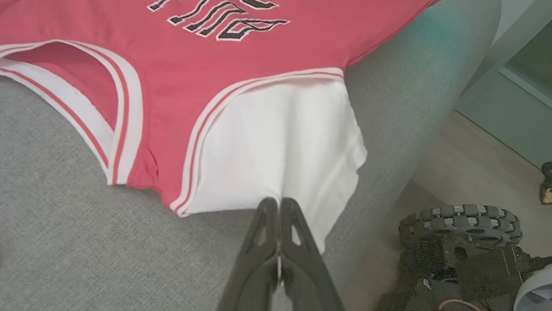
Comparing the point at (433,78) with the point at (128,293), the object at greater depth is the point at (433,78).
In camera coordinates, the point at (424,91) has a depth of 35 cm.
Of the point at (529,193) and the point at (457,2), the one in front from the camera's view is the point at (457,2).
